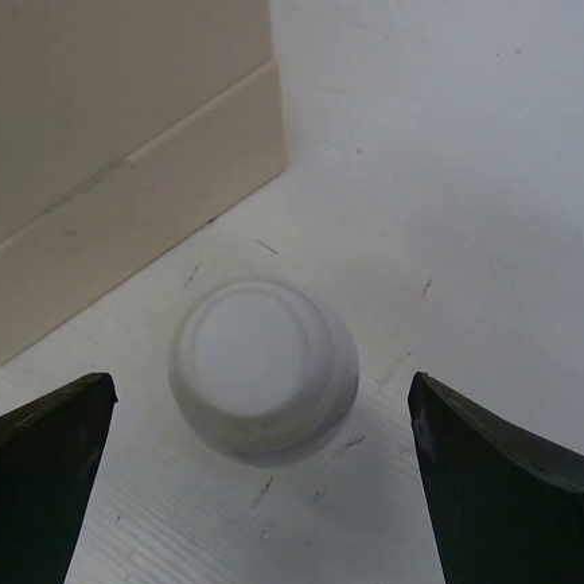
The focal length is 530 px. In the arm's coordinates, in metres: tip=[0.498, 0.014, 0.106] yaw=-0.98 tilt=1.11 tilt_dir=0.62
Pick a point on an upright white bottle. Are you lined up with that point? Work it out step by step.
Upright white bottle: pixel (265, 370)
Spot straight below the gripper: (259, 389)
Error right in the image ≈ 0.007 m
Error up in the image ≈ -0.004 m
Image right, in the arm's axes = (cos(yaw), sin(yaw)) = (cos(-0.98), sin(-0.98)) = (0.557, -0.830)
Image up, in the arm's axes = (-sin(yaw), cos(yaw)) = (0.830, 0.557)
Move = error right × image right + error up × image up = 0.007 × (0.557, -0.830) + (-0.004) × (0.830, 0.557) = (0.001, -0.008) m
New position = tip + move = (0.498, 0.014) + (0.001, -0.008) = (0.499, 0.006) m
Distance to move = √(0.001² + (-0.008)²) = 0.008 m
Lined up (within 0.02 m)? 0.008 < 0.02, so yes
